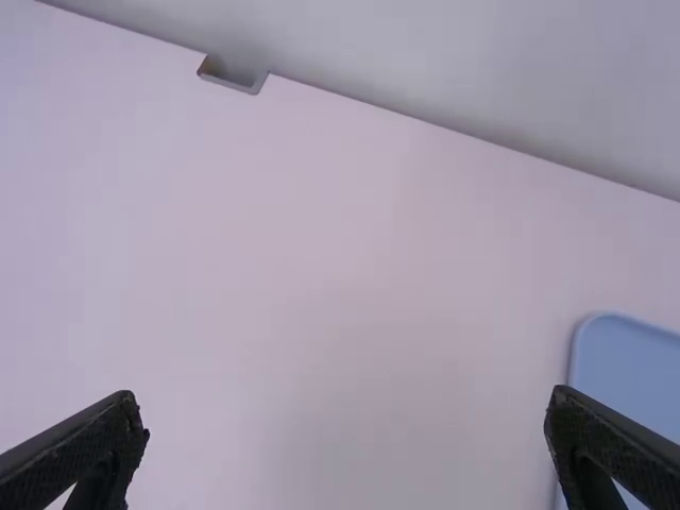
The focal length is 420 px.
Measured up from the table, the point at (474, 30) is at 8.8 centimeters.
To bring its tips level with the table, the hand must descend 21.6 centimeters.
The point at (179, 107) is 0.0 centimeters above the table.
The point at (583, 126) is 3.2 centimeters above the table.
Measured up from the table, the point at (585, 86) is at 7.0 centimeters.
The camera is 31.7 centimeters above the table.
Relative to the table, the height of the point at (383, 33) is 6.1 centimeters.
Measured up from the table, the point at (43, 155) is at 0.0 centimeters.
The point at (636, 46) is 11.2 centimeters above the table.
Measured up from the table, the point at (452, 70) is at 4.6 centimeters.
